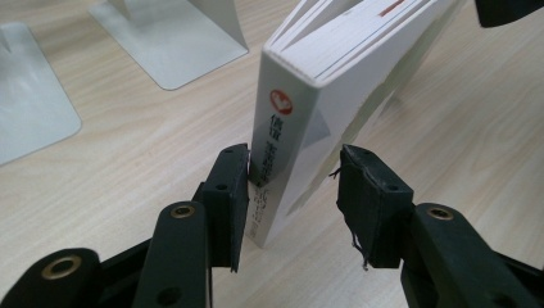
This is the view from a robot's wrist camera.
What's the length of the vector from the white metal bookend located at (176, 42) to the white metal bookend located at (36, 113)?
119 mm
